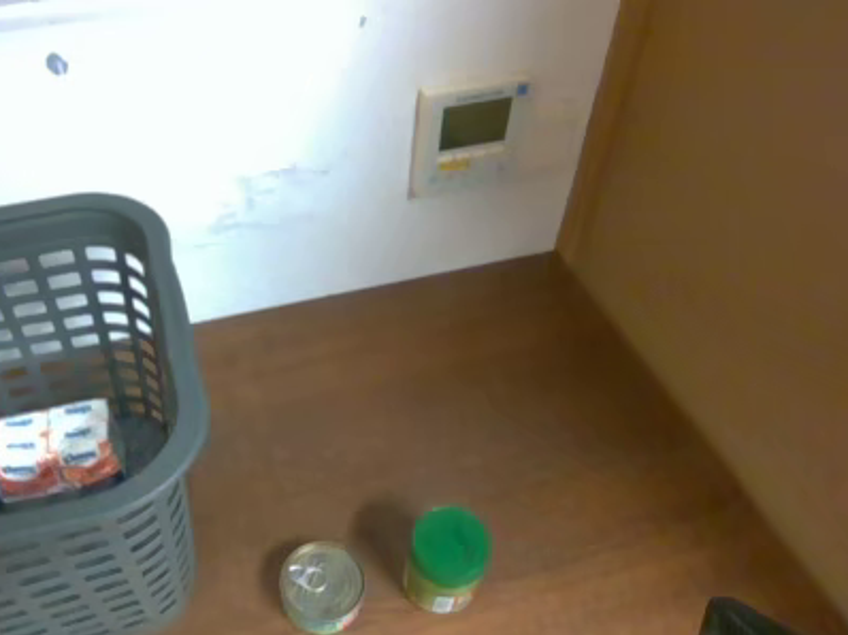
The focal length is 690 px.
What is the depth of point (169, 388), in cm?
47.2
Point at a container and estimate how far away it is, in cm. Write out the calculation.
Pixel: (448, 555)
Endpoints: (436, 613), (458, 509)
Span in pixels = √((458 − 436)² + (613 − 509)²) = 106 px
Physical span ≈ 9.6 cm
Depth = focal length × physical span ÷ span in pixels = 690 × 9.6 ÷ 106 = 62.5 cm
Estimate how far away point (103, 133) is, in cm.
64.6
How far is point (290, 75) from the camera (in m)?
0.658
